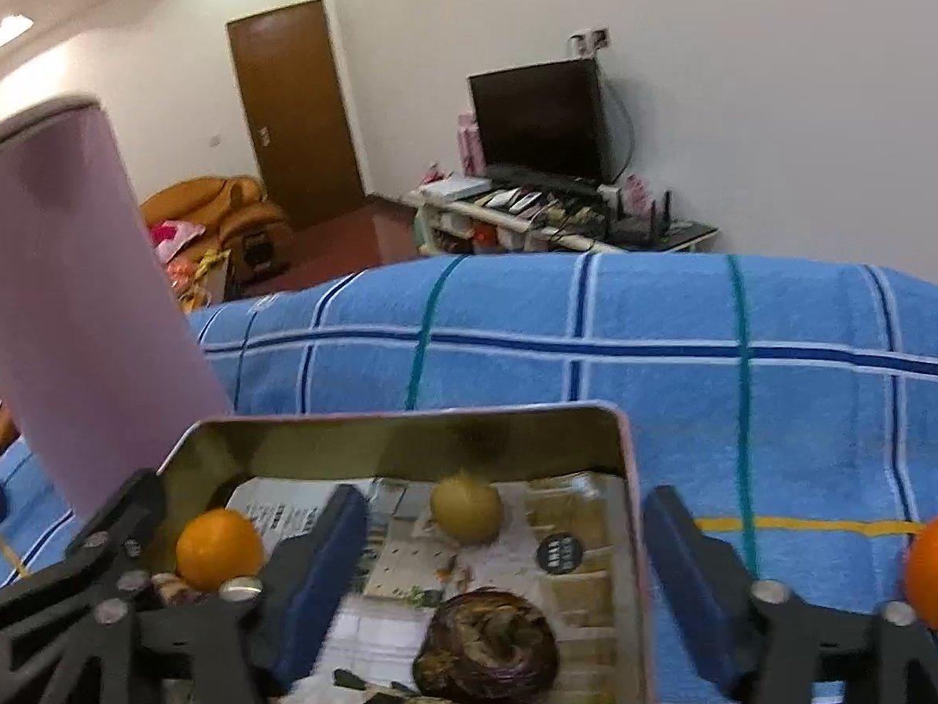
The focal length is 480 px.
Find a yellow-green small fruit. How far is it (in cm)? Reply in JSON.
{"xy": [467, 511], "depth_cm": 17.9}
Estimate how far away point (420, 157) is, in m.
2.96
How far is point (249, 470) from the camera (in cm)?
22.3
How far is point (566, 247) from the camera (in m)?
1.46
